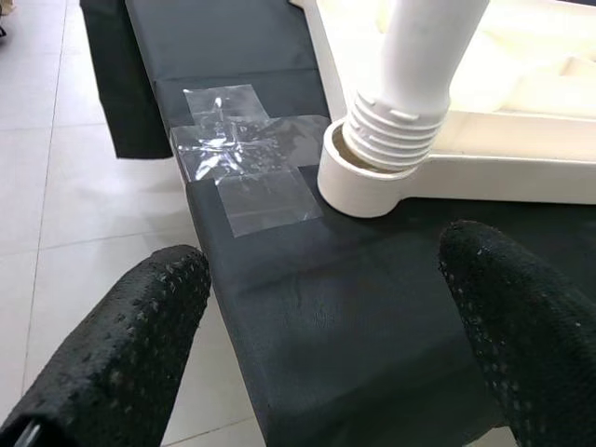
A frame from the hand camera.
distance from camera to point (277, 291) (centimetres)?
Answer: approximately 20.3 centimetres
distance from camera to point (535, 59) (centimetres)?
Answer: approximately 38.5 centimetres
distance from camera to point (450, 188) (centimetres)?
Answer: approximately 23.4 centimetres
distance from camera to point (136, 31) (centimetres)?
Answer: approximately 34.9 centimetres
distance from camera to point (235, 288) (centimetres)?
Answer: approximately 20.1 centimetres
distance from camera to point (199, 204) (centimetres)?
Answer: approximately 23.4 centimetres
